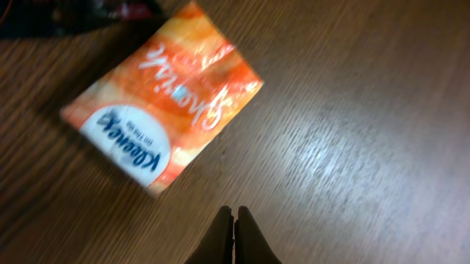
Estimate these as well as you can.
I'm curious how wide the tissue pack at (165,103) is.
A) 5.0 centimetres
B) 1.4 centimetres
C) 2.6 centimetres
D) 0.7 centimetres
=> A
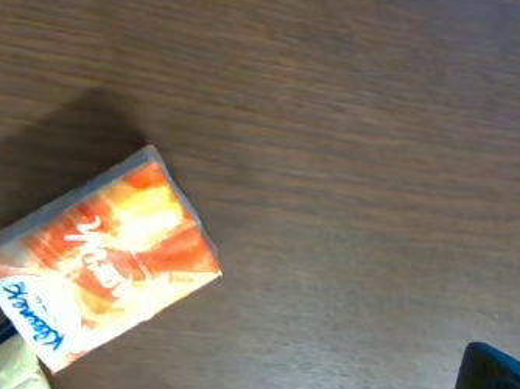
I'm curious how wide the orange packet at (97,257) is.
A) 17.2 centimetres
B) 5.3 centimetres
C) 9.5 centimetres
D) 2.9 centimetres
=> B
